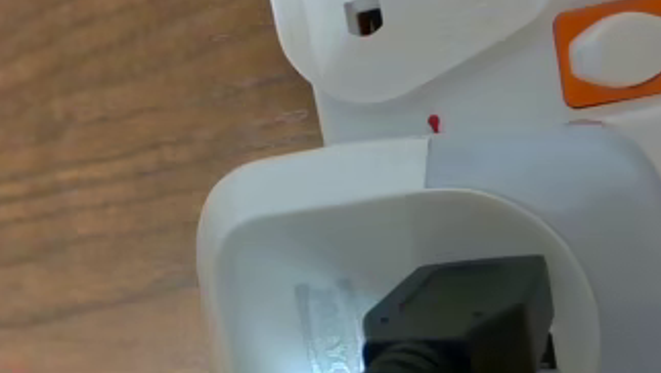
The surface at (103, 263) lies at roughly 0.176 m from the camera.
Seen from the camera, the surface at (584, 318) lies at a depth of 0.079 m.
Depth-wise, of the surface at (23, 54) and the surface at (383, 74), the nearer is the surface at (383, 74).
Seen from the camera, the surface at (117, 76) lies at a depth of 0.165 m.
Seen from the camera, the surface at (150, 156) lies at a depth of 0.166 m.
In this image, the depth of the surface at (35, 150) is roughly 0.177 m.
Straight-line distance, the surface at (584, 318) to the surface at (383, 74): 0.053 m.
